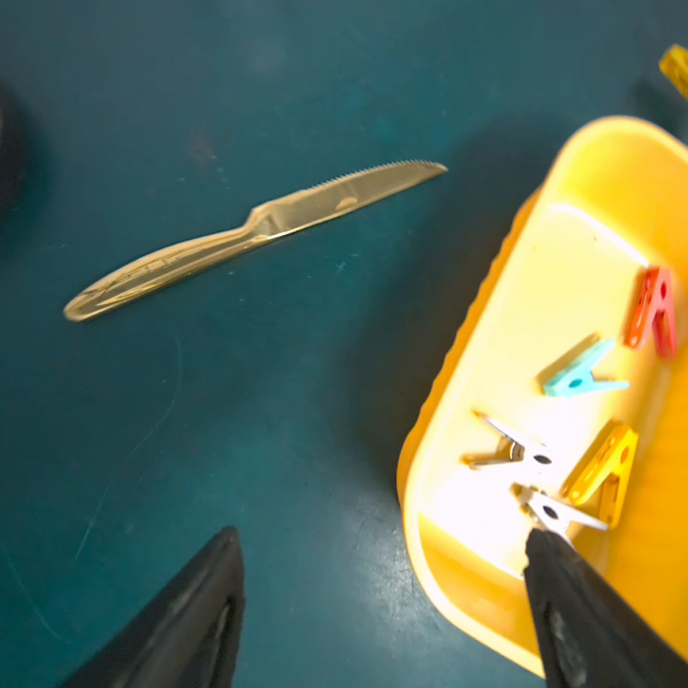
Question: If I put my fingers on the right side of the lifted yellow clothespin at (687,72), from the camera's view, are they between the lifted yellow clothespin at (687,72) and the light blue clothespin at (578,376)?
Answer: no

Question: To help someone find the grey clothespin at (555,515), should I tell them to look right of the lifted yellow clothespin at (687,72) in the image?
Answer: no

Question: With a gradient filter shading the upper part of the frame, which of the red clothespin at (653,310) or the lifted yellow clothespin at (687,72) receives heavier shading?
Answer: the lifted yellow clothespin

Question: The red clothespin at (653,310) would vanish from the frame earliest under a pan in which direction, right or left?
Answer: left

Question: Seen through the back of a slide of this image, which side holds the red clothespin at (653,310), right or left?
Answer: left

